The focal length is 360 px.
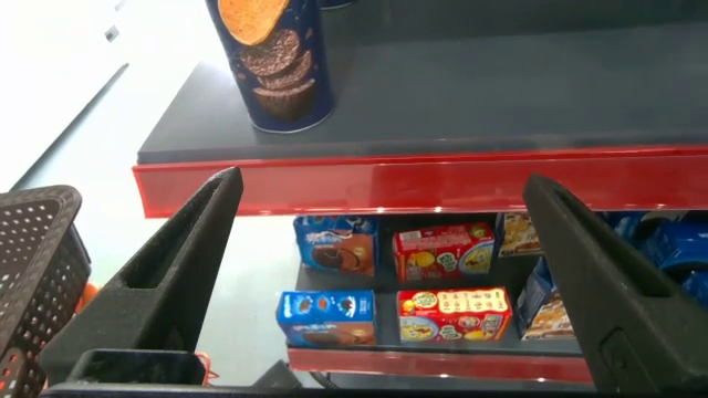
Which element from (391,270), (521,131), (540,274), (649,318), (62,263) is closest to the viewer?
(649,318)

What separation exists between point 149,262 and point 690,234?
2.044ft

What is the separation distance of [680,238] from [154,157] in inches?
24.21

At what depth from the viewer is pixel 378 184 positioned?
241mm

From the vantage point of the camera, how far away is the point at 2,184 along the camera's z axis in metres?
1.607

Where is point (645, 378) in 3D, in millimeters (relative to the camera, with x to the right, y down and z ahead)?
(58, 35, 71)

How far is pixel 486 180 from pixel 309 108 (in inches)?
4.97

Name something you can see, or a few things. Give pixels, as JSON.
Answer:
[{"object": "black mesh basket", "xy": [40, 265]}]

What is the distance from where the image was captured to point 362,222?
56.3 cm

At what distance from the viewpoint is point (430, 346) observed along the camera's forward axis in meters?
0.523

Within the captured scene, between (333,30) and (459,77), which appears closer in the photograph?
(459,77)

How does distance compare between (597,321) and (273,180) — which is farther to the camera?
(273,180)

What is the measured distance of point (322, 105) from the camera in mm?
251

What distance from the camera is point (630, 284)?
0.265 ft

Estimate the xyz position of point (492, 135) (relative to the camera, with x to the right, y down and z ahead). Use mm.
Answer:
(87, -42, 226)

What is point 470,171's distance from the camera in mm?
230

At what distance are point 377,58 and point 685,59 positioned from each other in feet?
0.734

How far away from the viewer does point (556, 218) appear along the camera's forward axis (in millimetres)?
106
